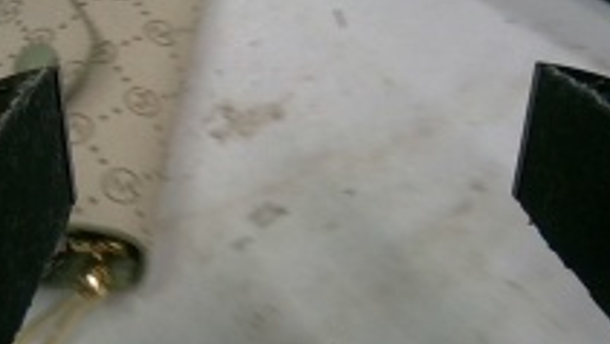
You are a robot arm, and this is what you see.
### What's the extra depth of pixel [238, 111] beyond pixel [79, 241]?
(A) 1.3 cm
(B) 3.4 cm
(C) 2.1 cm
B

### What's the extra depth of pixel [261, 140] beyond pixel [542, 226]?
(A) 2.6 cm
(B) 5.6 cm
B

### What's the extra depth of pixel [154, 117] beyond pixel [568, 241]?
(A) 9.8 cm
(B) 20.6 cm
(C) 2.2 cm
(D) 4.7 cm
D

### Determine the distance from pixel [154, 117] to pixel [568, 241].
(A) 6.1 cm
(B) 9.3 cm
B

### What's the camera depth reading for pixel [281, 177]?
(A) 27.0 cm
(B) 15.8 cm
B

